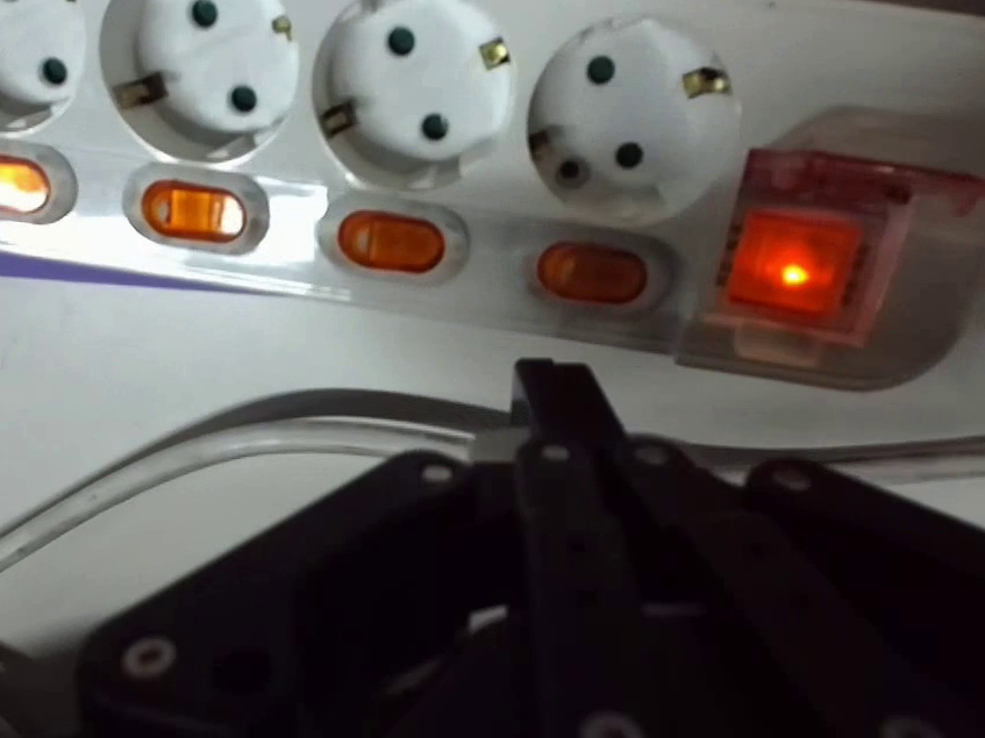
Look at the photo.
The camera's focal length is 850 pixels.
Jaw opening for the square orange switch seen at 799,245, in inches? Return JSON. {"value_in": 0.9}
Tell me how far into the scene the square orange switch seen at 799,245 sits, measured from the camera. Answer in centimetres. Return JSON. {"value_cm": 17.0}
